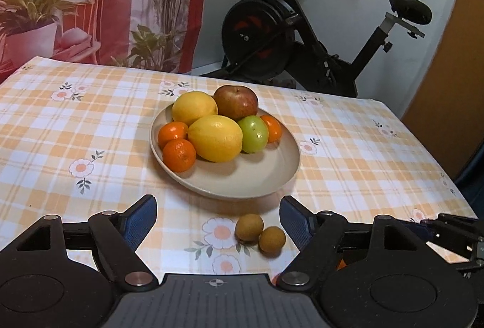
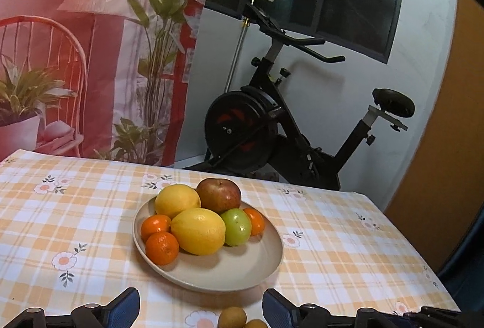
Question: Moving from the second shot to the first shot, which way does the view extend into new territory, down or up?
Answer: Down

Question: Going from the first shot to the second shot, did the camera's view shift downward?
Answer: No

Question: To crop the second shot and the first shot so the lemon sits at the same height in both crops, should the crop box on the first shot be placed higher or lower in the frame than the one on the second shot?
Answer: Higher

